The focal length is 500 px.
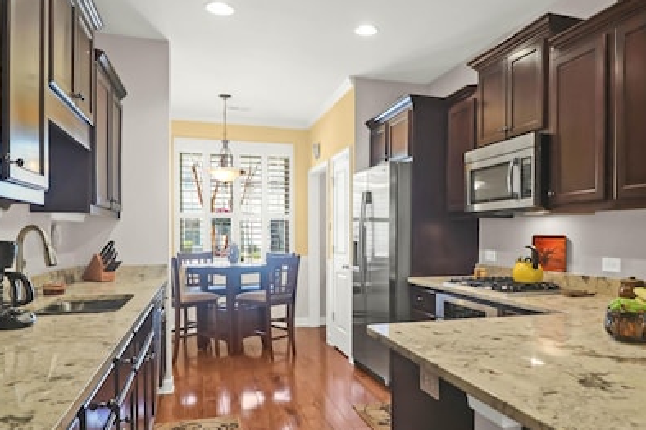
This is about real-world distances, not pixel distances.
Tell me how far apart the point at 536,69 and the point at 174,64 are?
10.9ft

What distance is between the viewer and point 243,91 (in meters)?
5.62

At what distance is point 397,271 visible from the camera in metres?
4.07

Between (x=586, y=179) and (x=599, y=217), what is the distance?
441 mm

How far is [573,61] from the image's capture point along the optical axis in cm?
266

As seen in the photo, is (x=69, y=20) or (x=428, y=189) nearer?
(x=69, y=20)

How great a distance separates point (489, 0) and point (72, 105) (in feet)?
8.34

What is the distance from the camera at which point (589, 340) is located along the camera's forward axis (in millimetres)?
1515

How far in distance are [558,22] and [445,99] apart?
144 centimetres

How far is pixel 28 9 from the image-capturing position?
1.86 metres

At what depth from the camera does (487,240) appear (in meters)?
4.14

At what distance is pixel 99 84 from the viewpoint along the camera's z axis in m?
3.23

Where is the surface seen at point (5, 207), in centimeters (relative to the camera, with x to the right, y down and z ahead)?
(-138, -3, 241)

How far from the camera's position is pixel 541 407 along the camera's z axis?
3.00ft

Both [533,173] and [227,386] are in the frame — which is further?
[227,386]

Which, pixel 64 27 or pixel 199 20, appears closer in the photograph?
pixel 64 27

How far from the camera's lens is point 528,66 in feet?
9.90

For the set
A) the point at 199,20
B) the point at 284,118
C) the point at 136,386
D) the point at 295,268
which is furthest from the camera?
the point at 284,118

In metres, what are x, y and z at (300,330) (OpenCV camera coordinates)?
(-0.25, 1.51, 6.54)

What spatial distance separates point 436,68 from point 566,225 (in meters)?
2.19

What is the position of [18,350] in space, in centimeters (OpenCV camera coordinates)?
(-88, 40, 159)

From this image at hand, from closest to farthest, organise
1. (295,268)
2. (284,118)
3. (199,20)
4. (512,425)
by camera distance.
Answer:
(512,425) < (199,20) < (295,268) < (284,118)

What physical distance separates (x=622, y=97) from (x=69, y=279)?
3.63m
